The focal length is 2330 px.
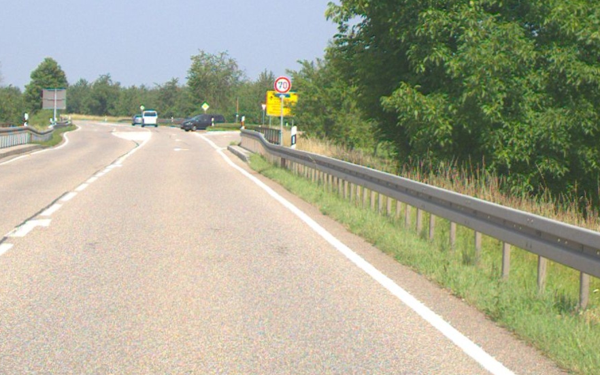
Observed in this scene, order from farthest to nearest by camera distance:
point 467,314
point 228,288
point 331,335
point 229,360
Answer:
1. point 228,288
2. point 467,314
3. point 331,335
4. point 229,360

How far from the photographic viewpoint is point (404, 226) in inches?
1126

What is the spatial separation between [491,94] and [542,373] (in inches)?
1559

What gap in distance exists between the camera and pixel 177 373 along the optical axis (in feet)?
44.7

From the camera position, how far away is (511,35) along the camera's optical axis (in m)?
53.4

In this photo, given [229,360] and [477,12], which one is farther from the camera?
[477,12]

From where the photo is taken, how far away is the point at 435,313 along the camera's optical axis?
58.8ft

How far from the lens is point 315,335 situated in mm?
16023

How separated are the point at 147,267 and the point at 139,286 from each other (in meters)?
2.27

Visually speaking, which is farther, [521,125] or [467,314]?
[521,125]

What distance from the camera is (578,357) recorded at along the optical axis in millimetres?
14483

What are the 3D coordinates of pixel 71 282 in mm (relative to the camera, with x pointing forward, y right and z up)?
(20509, -2020, -832)

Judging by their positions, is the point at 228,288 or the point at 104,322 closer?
the point at 104,322

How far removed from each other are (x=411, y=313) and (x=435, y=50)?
36.4m

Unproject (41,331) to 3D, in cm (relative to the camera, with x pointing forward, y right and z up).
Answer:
(1601, -178, -99)

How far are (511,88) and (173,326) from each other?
37168mm

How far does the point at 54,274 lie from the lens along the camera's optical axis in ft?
70.1

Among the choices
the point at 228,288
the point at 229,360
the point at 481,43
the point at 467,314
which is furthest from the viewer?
the point at 481,43

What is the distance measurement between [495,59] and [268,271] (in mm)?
32192

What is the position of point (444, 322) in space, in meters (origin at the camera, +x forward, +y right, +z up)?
(17.18, 1.06, -0.98)

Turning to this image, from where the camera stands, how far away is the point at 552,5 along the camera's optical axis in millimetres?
54661

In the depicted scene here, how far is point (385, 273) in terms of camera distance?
2198 cm

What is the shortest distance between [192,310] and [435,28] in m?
36.6
